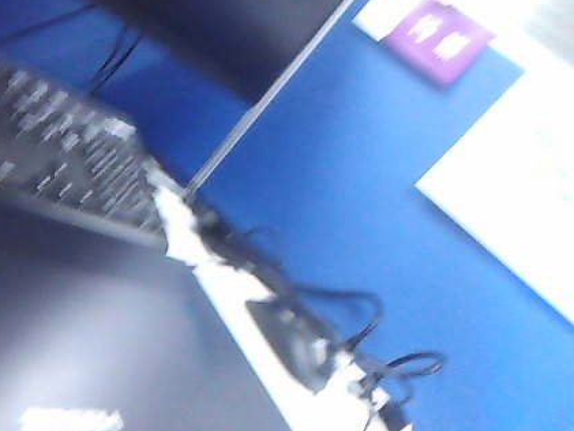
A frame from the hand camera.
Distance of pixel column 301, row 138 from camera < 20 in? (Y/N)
N.

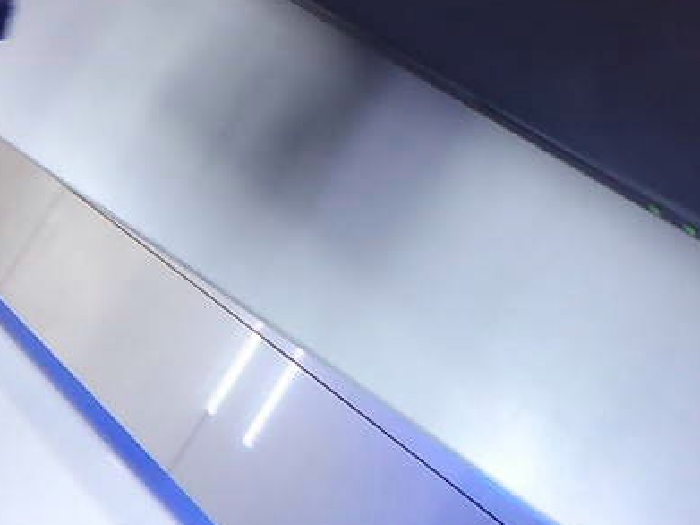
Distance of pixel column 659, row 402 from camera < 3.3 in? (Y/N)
N.

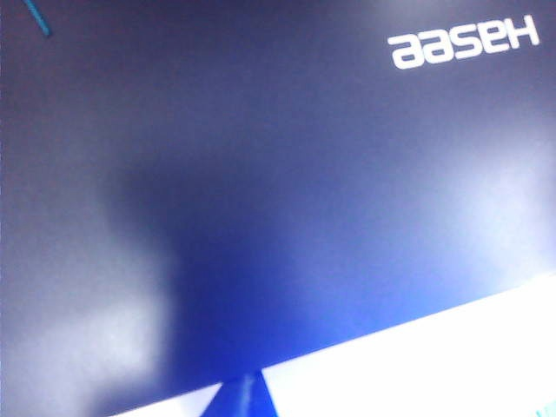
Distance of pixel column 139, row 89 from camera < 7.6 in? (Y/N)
Y.

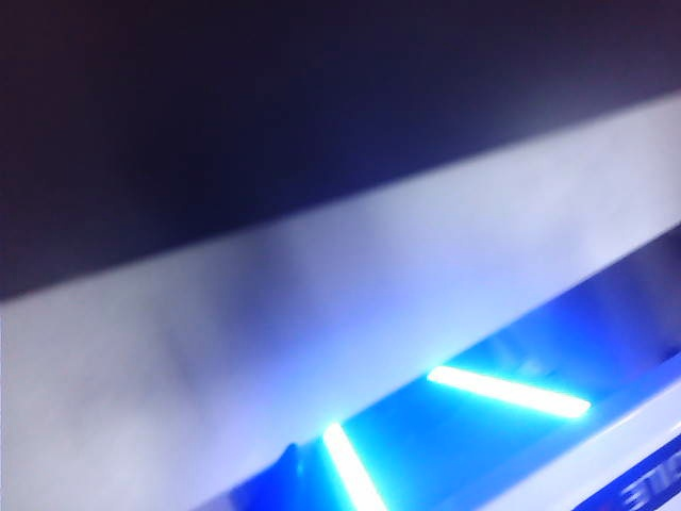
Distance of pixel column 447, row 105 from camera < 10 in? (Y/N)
Y.

